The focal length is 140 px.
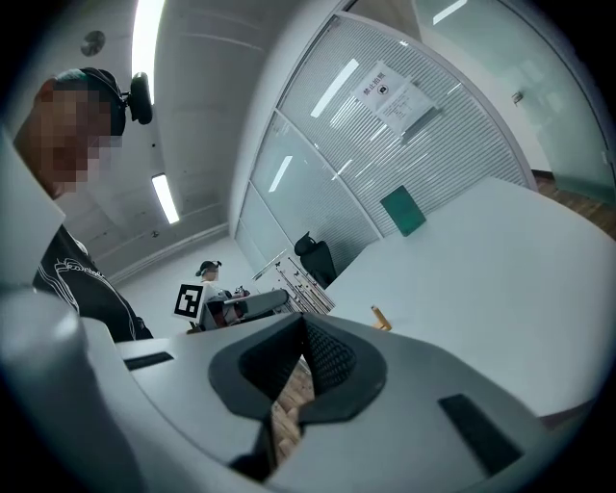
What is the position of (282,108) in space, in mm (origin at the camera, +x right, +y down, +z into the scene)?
(-254, -1416, 1191)

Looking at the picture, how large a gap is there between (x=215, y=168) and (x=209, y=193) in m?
0.77

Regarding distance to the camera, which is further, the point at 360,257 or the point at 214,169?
the point at 214,169

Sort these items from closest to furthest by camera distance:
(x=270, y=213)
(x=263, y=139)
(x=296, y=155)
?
1. (x=296, y=155)
2. (x=263, y=139)
3. (x=270, y=213)

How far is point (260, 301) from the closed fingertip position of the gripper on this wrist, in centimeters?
13.7

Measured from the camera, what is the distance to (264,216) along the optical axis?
2277 millimetres

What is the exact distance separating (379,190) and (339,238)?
621 millimetres

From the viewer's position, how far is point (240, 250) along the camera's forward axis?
3.97 meters

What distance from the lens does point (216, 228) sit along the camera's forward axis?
3.50 m

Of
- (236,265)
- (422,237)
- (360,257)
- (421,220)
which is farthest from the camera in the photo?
(236,265)

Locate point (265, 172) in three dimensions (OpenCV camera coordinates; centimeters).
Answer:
(-56.8, -96.2, 183.6)

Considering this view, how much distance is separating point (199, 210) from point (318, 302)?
3.97 meters

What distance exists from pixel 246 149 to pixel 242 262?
9.626 ft

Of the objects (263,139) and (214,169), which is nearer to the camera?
(263,139)

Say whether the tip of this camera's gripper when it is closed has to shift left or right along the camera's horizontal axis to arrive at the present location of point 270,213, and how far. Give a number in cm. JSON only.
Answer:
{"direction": "left", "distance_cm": 52.9}

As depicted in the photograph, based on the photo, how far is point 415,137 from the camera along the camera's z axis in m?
0.66

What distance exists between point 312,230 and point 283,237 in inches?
24.70

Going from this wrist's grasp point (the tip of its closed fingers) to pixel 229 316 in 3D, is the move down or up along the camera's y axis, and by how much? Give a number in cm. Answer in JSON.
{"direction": "down", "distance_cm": 6.4}

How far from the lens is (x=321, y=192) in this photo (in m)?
1.36

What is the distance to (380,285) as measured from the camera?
1.653 feet

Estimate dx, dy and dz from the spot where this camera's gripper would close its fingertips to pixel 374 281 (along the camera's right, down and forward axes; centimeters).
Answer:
(29.1, 10.8, 45.8)

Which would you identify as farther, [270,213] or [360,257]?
[270,213]

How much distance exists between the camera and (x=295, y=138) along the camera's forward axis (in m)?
1.28

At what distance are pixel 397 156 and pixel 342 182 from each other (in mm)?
470

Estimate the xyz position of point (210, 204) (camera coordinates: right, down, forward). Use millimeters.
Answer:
(-2644, -1058, 3499)

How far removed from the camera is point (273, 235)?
2325 mm

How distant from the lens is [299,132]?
119.2 centimetres
